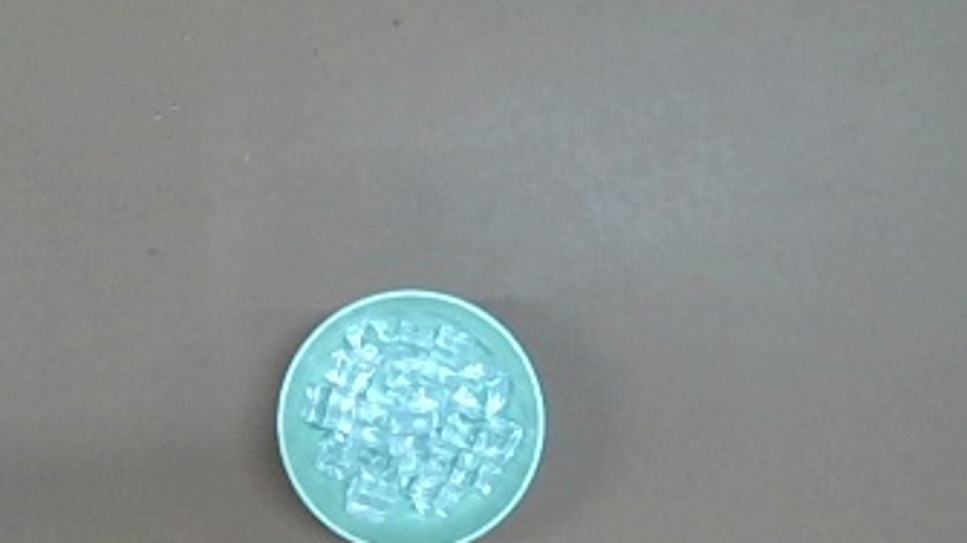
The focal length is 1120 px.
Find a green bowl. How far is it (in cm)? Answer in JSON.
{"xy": [408, 532], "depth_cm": 59.1}
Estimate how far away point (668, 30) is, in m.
0.589
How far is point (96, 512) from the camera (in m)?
0.620
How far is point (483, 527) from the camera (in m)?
0.574
